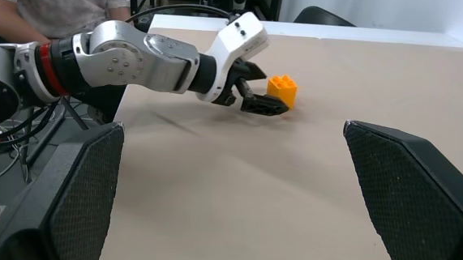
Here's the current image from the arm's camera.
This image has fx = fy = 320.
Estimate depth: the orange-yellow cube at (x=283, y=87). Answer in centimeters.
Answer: 42.8 centimeters.
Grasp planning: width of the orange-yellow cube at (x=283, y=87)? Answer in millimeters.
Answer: 41 millimeters.
